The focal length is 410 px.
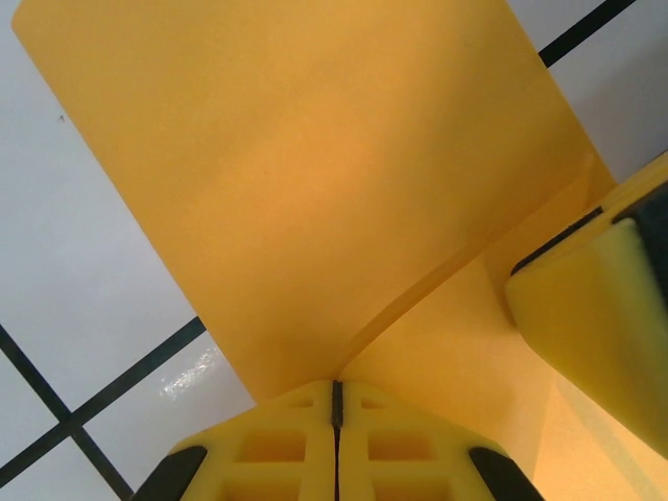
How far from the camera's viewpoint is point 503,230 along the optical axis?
0.300 feet

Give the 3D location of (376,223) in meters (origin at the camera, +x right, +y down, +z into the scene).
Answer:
(0.010, -0.006, 0.093)

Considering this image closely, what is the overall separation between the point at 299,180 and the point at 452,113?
0.121 ft

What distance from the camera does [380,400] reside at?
0.080 meters

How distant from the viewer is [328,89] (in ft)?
0.299

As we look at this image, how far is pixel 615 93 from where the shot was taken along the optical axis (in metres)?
0.089

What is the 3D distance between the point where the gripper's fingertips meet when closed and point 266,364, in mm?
19

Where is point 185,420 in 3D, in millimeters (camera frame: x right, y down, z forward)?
(-35, 40, 98)

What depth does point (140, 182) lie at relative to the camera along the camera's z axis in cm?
9.4

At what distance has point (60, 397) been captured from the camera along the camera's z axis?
9.9cm

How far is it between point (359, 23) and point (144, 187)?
6.1 cm

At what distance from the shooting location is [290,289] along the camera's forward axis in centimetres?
9.4

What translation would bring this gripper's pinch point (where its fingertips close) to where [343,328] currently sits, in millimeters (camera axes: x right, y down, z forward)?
(1, -17, 1)

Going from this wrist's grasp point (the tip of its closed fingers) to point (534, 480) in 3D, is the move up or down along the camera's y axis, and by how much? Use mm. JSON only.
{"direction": "down", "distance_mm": 19}

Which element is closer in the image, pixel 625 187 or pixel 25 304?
pixel 625 187

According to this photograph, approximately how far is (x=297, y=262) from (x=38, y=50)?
7.7 cm

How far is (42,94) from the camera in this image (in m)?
0.095

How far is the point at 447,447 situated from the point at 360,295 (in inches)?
1.52

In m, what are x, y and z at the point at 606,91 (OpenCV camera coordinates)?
(0.060, -0.035, 0.089)

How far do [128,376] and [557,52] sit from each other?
122mm

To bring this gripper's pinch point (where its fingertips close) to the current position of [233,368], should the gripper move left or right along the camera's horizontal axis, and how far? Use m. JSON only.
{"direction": "left", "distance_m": 0.025}

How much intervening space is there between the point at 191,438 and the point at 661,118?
0.114 metres

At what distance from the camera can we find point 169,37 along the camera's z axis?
0.092 meters
